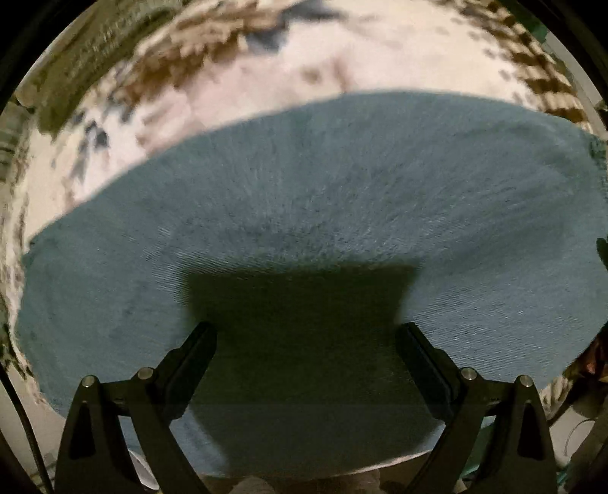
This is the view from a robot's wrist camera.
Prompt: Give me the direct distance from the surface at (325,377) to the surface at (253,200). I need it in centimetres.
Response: 9.4cm

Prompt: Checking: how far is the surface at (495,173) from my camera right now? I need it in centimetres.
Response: 8.3cm

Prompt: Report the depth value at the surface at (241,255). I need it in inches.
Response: 4.1in

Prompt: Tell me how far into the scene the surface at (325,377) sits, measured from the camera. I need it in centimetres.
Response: 11.0cm

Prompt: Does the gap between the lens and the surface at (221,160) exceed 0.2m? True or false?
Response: false

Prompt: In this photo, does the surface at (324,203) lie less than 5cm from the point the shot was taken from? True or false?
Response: false

